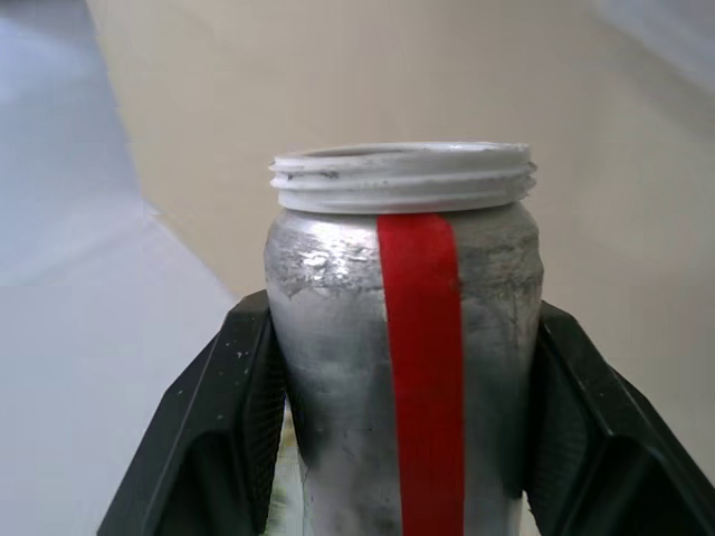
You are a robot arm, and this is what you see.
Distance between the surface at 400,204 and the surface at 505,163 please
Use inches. approximately 0.7 inches
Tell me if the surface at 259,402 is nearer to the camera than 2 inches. no
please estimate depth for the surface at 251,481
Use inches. approximately 2.6 inches
